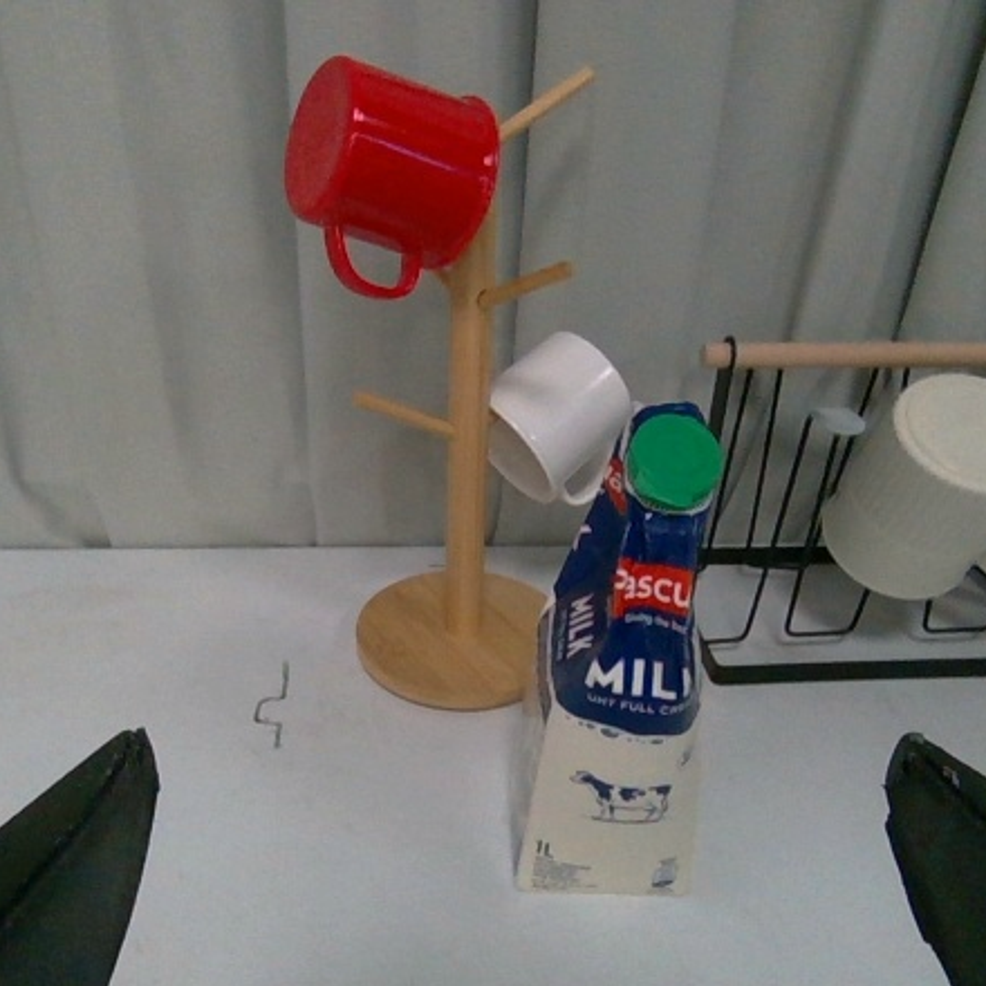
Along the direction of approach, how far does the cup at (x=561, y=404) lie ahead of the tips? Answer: 14.0 inches forward.
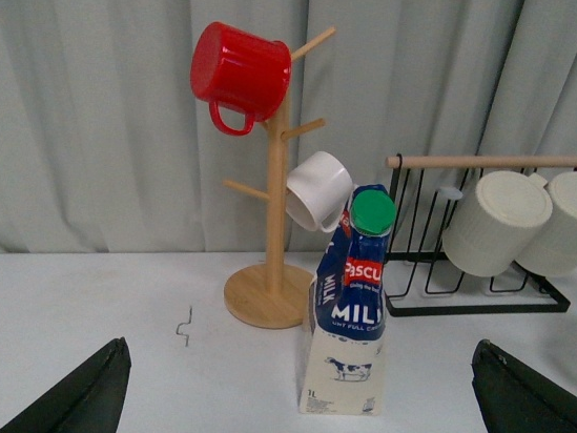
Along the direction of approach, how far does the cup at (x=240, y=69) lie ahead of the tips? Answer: 12.1 inches forward.
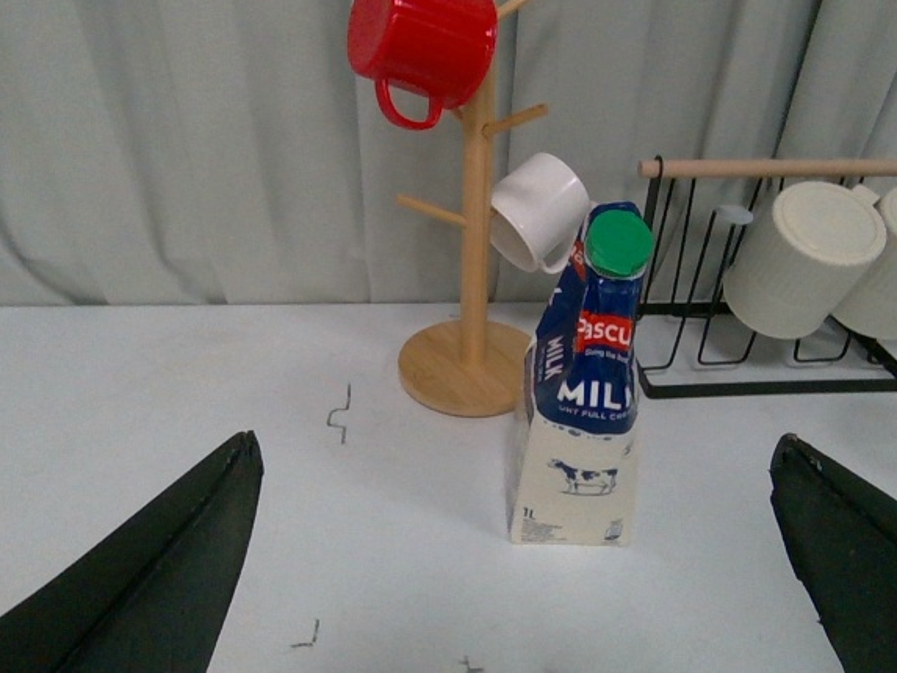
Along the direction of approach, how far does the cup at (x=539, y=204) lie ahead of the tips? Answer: 14.0 inches forward.
